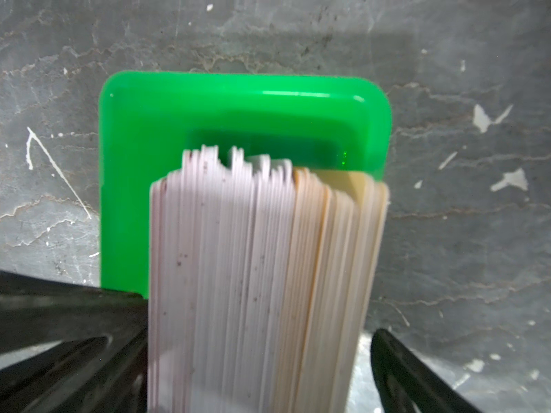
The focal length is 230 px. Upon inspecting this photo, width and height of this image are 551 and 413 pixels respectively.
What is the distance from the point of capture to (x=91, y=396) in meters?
0.059

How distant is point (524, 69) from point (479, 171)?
0.035 meters

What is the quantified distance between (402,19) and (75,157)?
0.595 feet

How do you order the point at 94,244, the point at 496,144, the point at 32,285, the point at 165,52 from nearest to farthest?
the point at 32,285
the point at 496,144
the point at 165,52
the point at 94,244

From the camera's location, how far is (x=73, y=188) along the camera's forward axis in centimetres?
14.0

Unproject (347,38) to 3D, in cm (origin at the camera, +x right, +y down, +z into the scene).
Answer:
(2.9, -6.5, 9.7)

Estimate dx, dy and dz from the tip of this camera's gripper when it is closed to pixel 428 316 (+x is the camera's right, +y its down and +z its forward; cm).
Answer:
(7.1, -0.6, 0.9)

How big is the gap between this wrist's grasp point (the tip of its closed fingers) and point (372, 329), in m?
0.052

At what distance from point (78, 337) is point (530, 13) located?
7.10 inches

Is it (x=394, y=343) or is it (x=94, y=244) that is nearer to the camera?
(x=394, y=343)

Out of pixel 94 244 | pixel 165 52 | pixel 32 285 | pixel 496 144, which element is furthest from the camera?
pixel 94 244

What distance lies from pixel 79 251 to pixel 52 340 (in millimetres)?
104

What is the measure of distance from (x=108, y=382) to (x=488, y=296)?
0.138 m

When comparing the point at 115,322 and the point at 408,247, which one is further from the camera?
the point at 408,247

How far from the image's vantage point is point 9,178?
153mm

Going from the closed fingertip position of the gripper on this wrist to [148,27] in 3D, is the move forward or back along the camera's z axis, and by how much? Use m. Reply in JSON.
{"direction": "forward", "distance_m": 0.022}

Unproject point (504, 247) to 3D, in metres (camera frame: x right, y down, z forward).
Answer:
(0.089, 0.015, 0.094)

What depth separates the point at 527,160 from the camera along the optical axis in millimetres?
89

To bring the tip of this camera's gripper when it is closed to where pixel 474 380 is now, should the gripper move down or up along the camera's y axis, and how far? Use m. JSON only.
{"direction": "down", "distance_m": 0.018}

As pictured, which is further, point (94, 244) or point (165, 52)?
point (94, 244)

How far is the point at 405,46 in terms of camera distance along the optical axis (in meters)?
0.093

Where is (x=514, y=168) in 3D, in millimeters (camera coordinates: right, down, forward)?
(89, -13, 90)

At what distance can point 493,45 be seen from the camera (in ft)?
0.286

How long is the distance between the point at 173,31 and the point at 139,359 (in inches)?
5.33

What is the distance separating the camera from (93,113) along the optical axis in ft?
0.427

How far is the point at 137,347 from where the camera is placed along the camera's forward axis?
0.079 metres

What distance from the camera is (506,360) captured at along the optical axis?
3.87 inches
